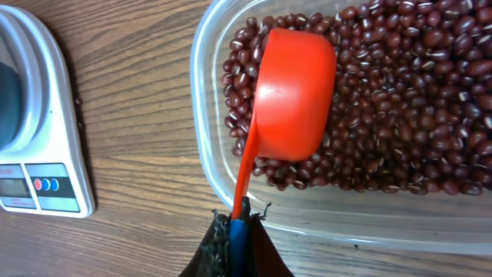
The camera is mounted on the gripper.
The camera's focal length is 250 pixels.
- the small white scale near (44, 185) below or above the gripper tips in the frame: above
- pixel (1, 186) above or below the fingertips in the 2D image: above
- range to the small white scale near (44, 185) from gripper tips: 11 in
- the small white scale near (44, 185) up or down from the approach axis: down
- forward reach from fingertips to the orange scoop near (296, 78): 1 in
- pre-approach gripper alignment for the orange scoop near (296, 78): 1 in to the right / 2 in up
